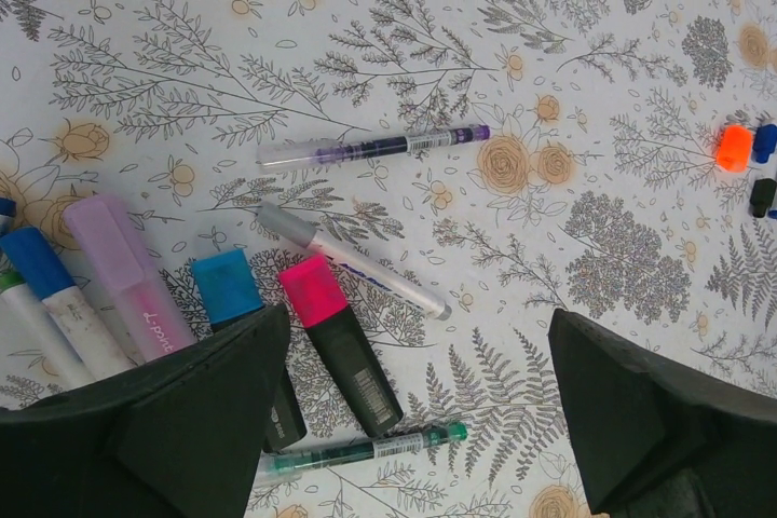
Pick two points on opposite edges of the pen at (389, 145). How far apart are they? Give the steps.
Actual size ≈ 14.1 cm
Endpoints: (258, 160), (489, 135)
Size in the image = √((489 - 258)² + (160 - 135)²) = 232 px
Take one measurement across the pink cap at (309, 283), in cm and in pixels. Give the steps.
Actual size ≈ 3.2 cm
Endpoints: (300, 264), (327, 318)
Size in the image = √((327 - 300)² + (318 - 264)²) = 60 px
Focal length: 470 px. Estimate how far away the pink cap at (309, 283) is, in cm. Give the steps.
Depth = focal length · actual size / size in the image = 470 · 3.2 / 60 = 25.1 cm
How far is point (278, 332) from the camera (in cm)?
14.1
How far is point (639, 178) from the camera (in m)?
0.351
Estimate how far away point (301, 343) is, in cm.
25.5
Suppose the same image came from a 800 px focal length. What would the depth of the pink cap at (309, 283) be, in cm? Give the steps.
Depth = focal length · actual size / size in the image = 800 · 3.2 / 60 = 42.7 cm
